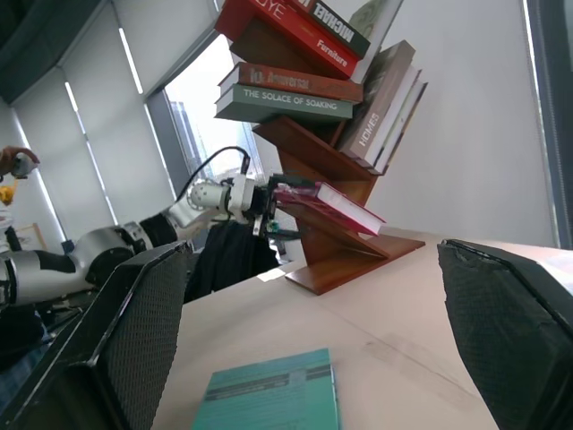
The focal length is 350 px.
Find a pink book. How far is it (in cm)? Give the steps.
Location: (323, 199)
Edge pixels: (280, 188), (384, 222)
Size in the image = sqrt((384 - 280)^2 + (222 - 188)^2) = 109 px
True size ≈ 19.4 cm
Distance from the camera = focal length * true size / size in the image = 350 * 19.4 / 109 = 62.3 cm
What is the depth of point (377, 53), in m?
0.705
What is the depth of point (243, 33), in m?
0.677
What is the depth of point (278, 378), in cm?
41.8
